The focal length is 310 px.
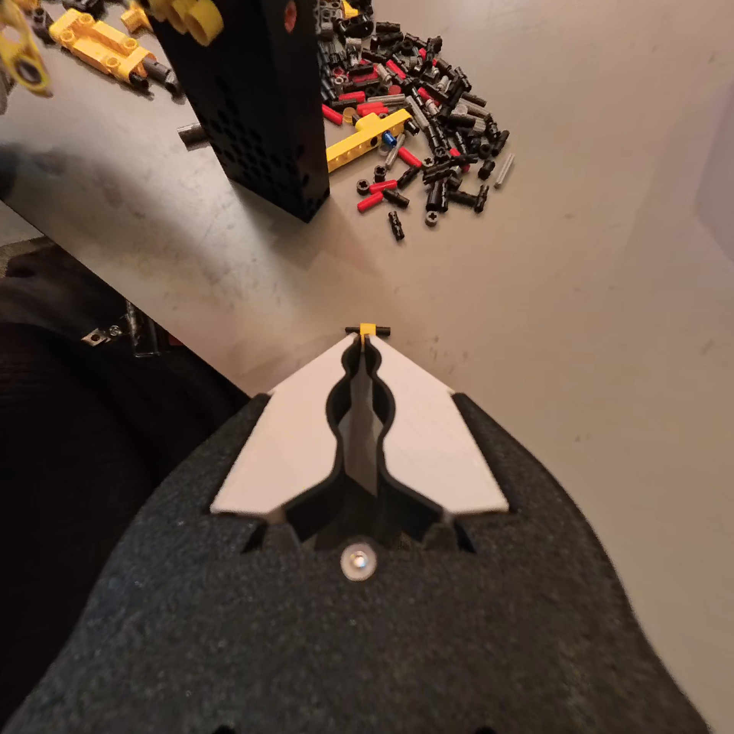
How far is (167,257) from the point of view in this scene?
16.6 centimetres

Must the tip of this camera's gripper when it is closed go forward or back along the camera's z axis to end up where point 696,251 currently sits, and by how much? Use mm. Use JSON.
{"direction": "forward", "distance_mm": 31}

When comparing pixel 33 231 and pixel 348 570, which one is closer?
pixel 348 570

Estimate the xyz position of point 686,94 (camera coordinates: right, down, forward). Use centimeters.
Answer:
(21.4, -18.2, 20.6)

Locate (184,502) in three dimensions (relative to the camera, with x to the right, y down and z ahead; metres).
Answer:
(-0.039, 0.029, 0.065)

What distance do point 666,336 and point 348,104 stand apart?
229mm

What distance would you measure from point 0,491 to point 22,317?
0.206 meters

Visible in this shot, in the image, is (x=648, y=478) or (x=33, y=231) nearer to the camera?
(x=648, y=478)

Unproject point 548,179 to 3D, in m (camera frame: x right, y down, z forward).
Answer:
(0.111, -0.114, 0.188)

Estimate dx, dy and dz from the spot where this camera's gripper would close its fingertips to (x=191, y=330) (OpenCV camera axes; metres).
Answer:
(-0.091, -0.005, 0.007)

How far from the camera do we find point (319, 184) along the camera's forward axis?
0.528 feet

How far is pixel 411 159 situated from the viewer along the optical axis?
0.593ft

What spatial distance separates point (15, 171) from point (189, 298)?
12.4 centimetres

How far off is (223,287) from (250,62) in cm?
9.4

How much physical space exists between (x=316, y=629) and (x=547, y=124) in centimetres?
27.4

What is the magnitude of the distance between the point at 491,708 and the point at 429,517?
0.100 ft

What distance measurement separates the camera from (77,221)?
0.548ft

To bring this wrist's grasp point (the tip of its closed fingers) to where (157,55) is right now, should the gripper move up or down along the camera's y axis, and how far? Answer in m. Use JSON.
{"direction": "up", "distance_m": 0.178}

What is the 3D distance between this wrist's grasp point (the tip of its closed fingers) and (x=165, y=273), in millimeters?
114

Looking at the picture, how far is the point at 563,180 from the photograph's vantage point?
0.189 meters

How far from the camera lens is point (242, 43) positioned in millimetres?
97

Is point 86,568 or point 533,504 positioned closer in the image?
point 533,504

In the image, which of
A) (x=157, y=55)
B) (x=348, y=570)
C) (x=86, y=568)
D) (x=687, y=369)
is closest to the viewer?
(x=348, y=570)

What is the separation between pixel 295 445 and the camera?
0.079m

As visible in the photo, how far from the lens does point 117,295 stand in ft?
0.950

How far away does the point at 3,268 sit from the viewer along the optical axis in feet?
2.061

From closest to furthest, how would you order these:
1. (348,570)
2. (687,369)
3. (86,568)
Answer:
(348,570)
(86,568)
(687,369)
